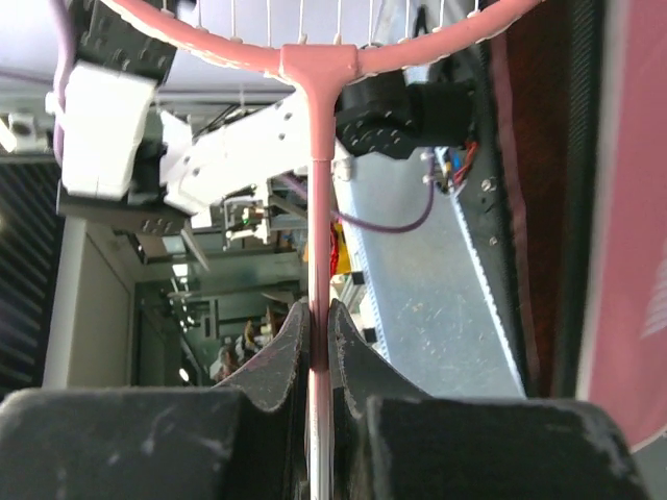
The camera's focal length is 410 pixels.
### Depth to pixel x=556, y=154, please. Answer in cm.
30.2

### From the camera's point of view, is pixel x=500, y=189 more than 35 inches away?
No

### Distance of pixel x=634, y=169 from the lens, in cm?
24.7

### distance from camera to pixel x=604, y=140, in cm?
26.5

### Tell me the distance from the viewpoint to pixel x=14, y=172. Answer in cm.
334.6

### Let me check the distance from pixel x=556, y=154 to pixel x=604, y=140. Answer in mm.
39

